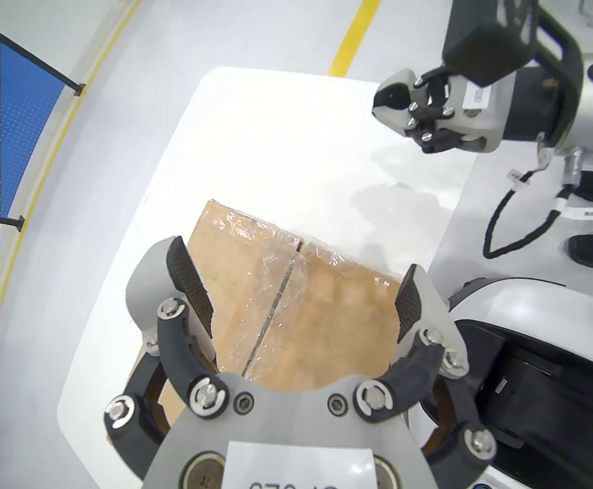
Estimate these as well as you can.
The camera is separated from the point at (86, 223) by 62 inches.
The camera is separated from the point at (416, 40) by 39 inches.
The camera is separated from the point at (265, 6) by 53 inches.
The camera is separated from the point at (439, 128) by 7 inches.
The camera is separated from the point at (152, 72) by 63 inches.
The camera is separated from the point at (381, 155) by 14 inches.
